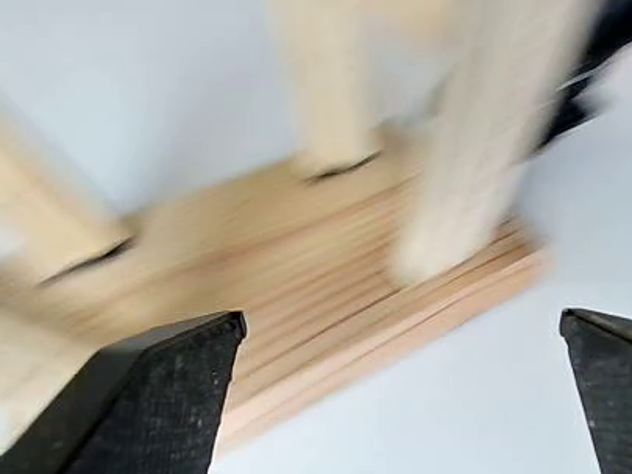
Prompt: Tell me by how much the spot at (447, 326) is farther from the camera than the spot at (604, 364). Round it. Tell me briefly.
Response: It's 14 cm deeper.

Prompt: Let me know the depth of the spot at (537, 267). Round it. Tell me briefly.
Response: I'd say 23 cm.

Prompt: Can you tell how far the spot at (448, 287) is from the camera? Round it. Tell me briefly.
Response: I'd say 22 cm.

